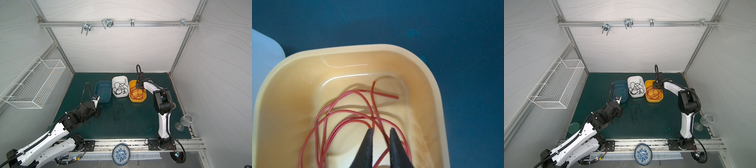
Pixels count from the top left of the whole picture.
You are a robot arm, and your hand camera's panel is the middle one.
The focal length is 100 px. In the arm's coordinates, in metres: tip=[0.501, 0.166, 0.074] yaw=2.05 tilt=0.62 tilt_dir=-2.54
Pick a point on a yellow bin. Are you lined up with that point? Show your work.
Yellow bin: at (356, 49)
Going straight down, the gripper lands at: (382, 119)
Gap right in the image: about -0.019 m
Gap up in the image: about 0.070 m
Image right, in the arm's axes = (cos(yaw), sin(yaw)) = (cos(2.05), sin(2.05)) = (-0.461, 0.887)
Image up, in the arm's axes = (-sin(yaw), cos(yaw)) = (-0.887, -0.461)
Move = gap right * image right + gap up * image up = -0.019 * (-0.461, 0.887) + 0.070 * (-0.887, -0.461) = (-0.053, -0.049) m
Target = tip + move = (0.501, 0.166) + (-0.053, -0.049) = (0.448, 0.117) m
Distance to move = sqrt((-0.053)^2 + (-0.049)^2) = 0.072 m
Lined up (within 0.02 m)? 0.072 >= 0.02, so no
